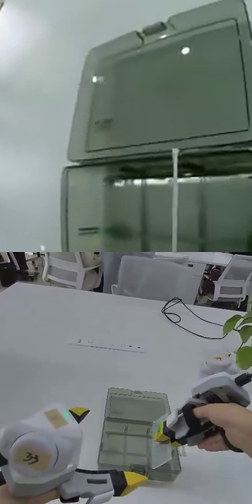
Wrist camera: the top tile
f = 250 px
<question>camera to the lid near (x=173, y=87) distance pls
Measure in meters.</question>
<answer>0.183 m</answer>
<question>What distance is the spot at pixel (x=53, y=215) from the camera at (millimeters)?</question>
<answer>283 mm</answer>
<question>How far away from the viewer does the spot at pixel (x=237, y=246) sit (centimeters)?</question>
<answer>14.5 cm</answer>
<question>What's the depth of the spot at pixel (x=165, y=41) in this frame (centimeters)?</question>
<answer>19.8 cm</answer>
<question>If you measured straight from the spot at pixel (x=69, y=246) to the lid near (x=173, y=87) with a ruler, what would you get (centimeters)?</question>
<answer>15.5 cm</answer>
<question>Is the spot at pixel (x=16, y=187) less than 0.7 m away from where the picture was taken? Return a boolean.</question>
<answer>true</answer>
